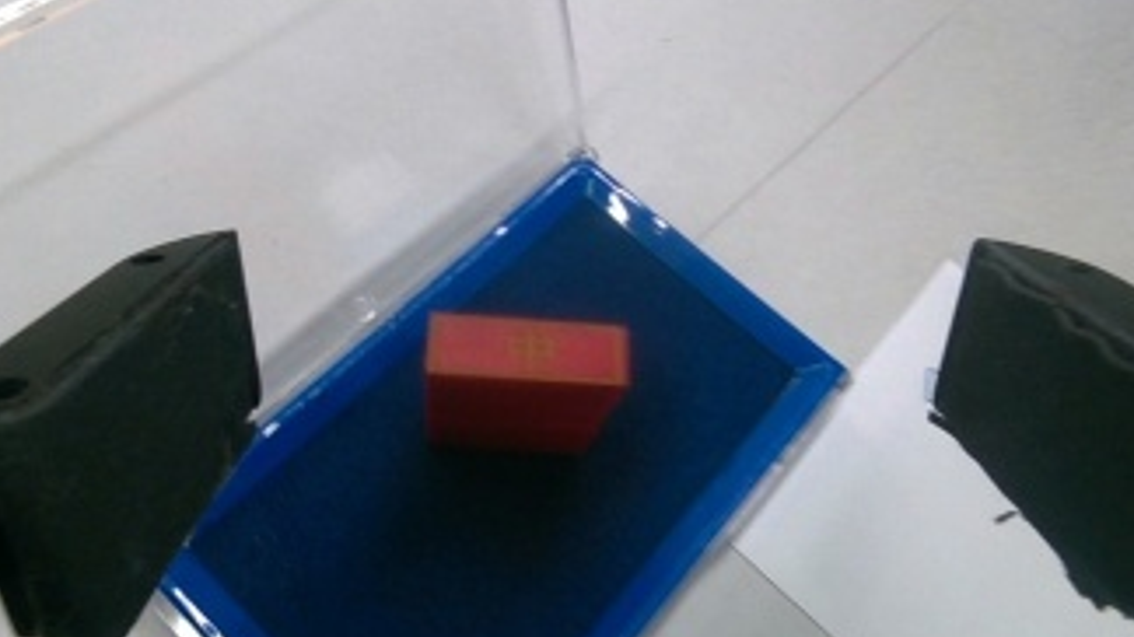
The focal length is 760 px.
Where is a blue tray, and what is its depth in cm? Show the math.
Pixel: (418, 589)
Edge pixels: (338, 365), (650, 620)
Apparent size = √((650 − 338)² + (620 − 365)²) = 403 px
Real size ≈ 8.1 cm
Depth = focal length × real size ÷ apparent size = 760 × 8.1 ÷ 403 = 15.3 cm
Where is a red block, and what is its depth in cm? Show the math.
Pixel: (526, 376)
Edge pixels: (427, 378), (623, 391)
Apparent size = √((623 − 427)² + (391 − 378)²) = 196 px
Real size ≈ 3.1 cm
Depth = focal length × real size ÷ apparent size = 760 × 3.1 ÷ 196 = 12.0 cm
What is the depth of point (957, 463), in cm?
18.6
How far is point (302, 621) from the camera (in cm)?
13.9
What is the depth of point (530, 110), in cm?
21.5
